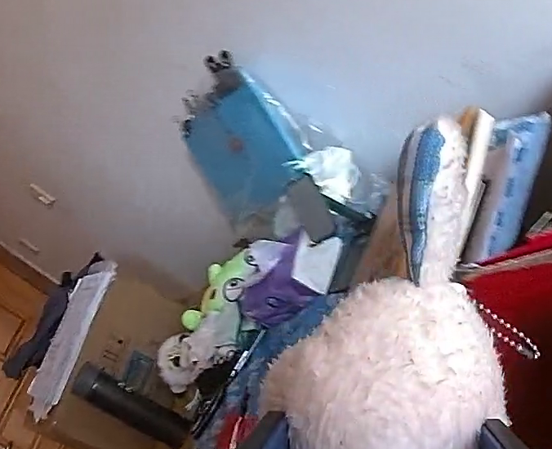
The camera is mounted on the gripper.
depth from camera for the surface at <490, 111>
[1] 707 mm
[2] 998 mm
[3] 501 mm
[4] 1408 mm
1
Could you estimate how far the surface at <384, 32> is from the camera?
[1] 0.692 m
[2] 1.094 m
1
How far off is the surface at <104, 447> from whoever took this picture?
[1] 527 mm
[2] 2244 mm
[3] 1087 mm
3
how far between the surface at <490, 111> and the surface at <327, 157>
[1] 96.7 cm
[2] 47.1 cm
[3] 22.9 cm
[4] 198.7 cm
3
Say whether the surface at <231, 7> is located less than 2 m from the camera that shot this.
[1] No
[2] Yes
2
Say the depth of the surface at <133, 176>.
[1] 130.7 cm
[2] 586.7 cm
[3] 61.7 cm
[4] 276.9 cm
1
